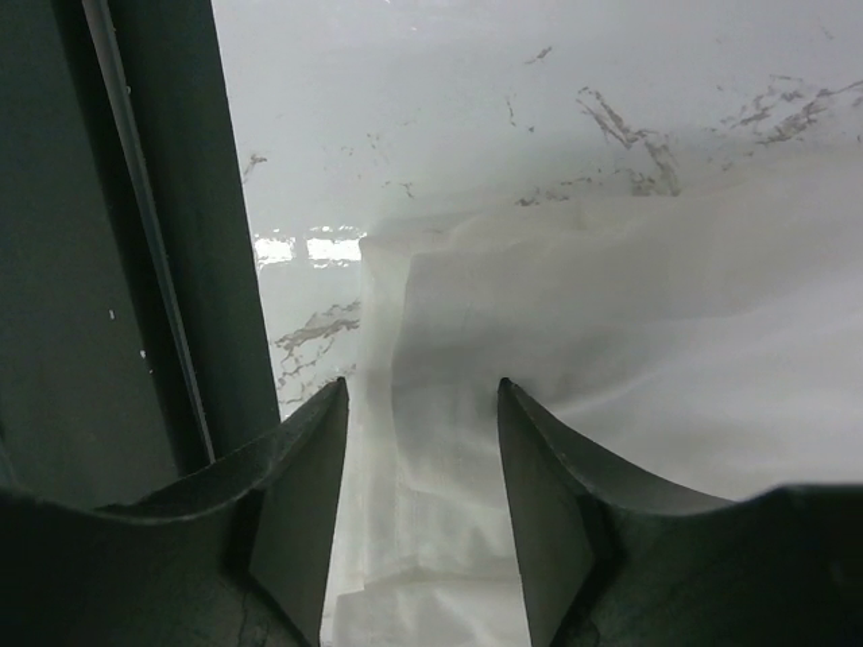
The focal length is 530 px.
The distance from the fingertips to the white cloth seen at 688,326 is 3.0 in.
